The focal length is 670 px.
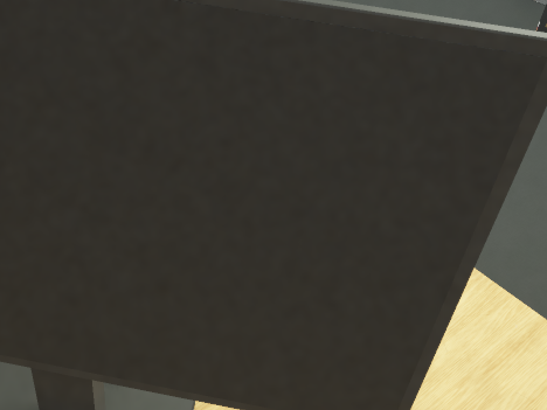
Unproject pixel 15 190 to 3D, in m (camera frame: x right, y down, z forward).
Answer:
(-0.167, -0.009, 0.426)

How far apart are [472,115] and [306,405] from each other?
28.7 centimetres

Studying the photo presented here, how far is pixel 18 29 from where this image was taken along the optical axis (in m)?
0.35

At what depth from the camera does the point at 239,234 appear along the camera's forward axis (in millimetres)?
424

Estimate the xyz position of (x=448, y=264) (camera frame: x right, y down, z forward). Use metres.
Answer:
(0.107, 0.037, 0.417)

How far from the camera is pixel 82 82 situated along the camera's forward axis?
14.42 inches

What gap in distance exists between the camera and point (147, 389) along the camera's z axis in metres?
0.55

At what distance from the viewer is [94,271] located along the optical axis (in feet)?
1.53

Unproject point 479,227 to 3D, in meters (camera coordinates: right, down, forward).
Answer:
(0.120, 0.013, 0.396)

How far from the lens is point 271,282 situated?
44.8 cm

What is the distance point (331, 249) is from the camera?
0.42 meters

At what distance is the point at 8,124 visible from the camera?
392mm

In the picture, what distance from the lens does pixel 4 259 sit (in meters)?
0.47

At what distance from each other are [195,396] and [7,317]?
163 millimetres
